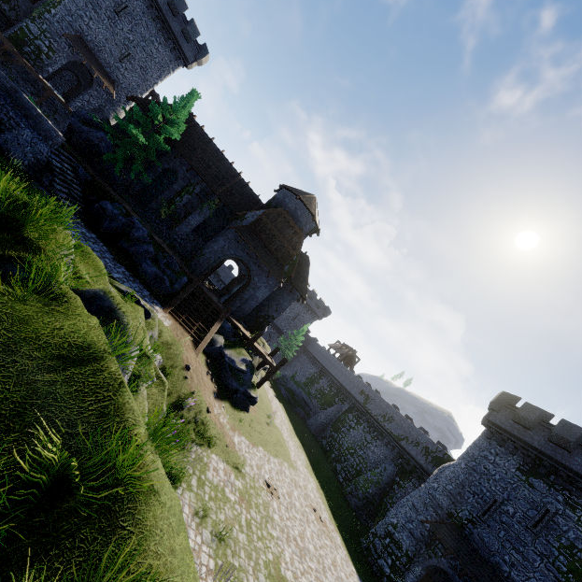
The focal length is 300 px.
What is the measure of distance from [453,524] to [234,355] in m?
19.4

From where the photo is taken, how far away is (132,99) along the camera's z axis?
2360 cm

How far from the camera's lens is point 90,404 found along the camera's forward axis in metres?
4.00

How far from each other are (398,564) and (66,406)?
2687 cm

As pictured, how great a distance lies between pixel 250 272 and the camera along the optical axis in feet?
80.4

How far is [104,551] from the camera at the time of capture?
10.5 feet

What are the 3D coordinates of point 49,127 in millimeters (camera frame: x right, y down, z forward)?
(-12547, -8472, 15413)

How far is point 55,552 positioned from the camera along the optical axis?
116 inches

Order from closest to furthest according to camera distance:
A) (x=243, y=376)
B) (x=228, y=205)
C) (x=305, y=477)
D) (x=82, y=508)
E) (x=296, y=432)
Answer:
1. (x=82, y=508)
2. (x=243, y=376)
3. (x=305, y=477)
4. (x=228, y=205)
5. (x=296, y=432)

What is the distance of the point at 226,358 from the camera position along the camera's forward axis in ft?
64.6

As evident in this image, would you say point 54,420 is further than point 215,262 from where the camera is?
No

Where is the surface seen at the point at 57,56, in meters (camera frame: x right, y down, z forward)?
(-23.51, -23.59, 29.96)

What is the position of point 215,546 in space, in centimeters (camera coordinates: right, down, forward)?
(-247, 831, 965)

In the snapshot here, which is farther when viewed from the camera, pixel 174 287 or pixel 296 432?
pixel 296 432

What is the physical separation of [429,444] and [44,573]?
33.9 m

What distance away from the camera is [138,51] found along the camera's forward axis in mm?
33627

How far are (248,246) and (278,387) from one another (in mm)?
29058

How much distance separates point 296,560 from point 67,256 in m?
15.1

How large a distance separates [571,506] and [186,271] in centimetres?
2828

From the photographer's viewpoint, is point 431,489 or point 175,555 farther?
point 431,489

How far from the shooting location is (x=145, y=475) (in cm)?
391

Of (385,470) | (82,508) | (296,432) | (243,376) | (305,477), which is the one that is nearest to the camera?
(82,508)

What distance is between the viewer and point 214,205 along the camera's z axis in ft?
85.6
